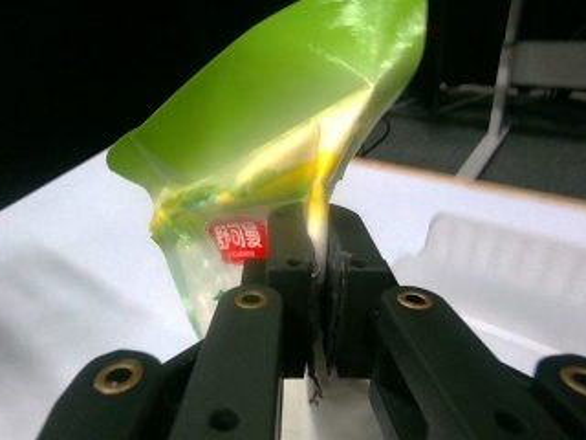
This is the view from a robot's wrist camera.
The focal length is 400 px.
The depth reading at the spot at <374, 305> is 80 mm.
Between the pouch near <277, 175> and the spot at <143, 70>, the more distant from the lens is the spot at <143, 70>.
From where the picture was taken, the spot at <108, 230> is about 498 mm away.
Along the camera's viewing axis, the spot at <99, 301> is 400 mm out.
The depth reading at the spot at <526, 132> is 1760 mm.
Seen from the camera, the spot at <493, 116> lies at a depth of 1662 mm.
